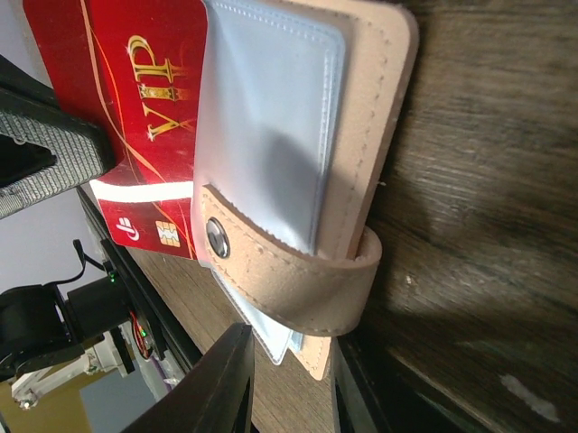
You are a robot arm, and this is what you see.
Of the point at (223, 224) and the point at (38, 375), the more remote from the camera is the point at (38, 375).
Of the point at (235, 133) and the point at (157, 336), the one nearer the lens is the point at (235, 133).
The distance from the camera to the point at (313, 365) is 11.0 cm.
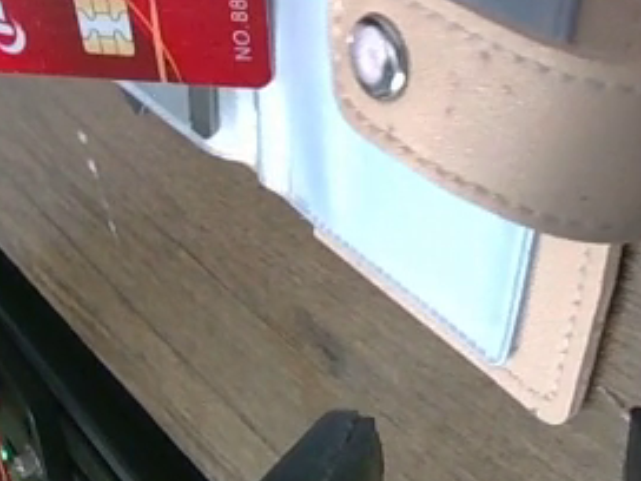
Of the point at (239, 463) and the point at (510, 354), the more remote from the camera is the point at (239, 463).
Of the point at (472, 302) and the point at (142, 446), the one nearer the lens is the point at (472, 302).
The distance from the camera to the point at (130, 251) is 26.7 cm.
